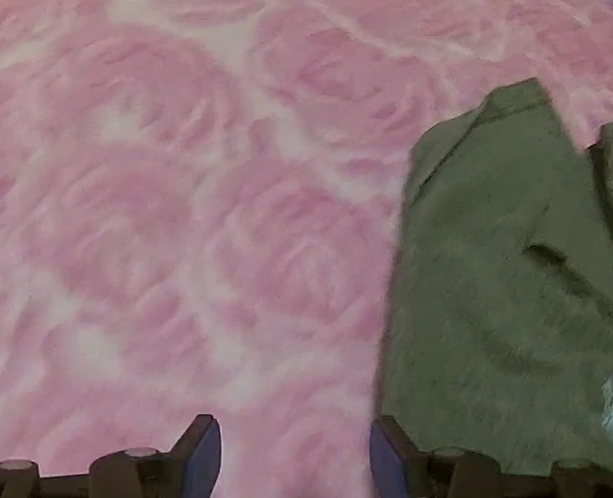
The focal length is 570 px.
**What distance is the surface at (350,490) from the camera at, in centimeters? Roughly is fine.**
23 centimeters

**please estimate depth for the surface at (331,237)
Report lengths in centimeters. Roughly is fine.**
29 centimeters

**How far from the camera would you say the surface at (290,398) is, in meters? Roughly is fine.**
0.25 meters

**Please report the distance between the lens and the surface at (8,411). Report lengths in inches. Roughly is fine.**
8 inches

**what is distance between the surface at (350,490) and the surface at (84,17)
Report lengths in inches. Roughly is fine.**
13 inches

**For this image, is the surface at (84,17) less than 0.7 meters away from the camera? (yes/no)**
Yes

